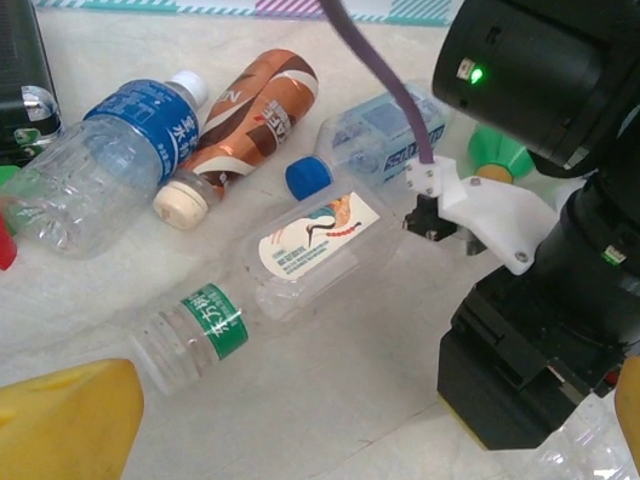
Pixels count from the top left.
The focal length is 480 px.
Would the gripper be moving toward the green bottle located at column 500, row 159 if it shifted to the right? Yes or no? yes
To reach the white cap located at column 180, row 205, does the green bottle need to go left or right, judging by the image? left
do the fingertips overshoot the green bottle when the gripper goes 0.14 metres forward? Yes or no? no
